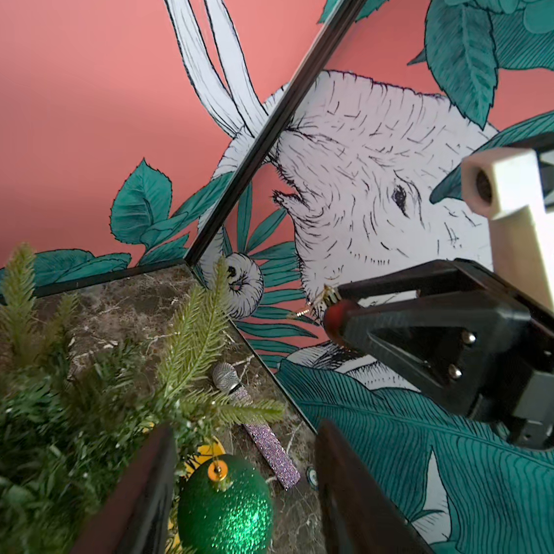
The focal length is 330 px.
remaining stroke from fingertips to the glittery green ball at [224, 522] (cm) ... 3.6
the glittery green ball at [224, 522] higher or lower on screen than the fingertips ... lower
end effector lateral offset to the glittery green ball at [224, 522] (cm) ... left by 1.1
